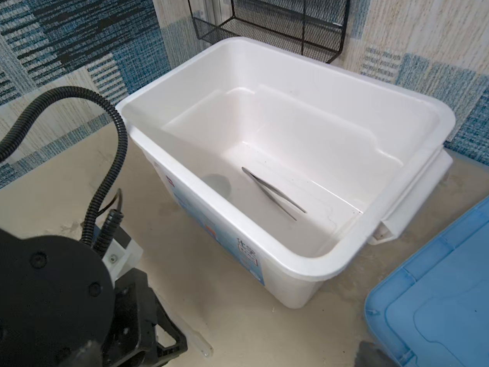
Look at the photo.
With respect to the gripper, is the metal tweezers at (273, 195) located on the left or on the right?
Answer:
right
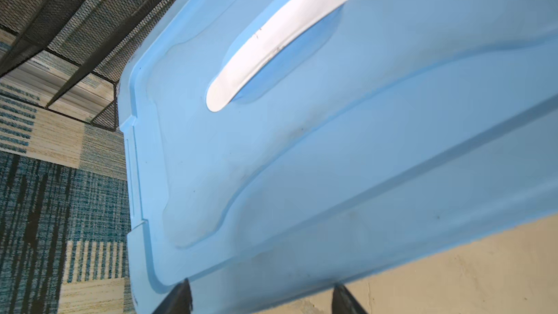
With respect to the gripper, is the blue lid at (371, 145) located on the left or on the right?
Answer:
right
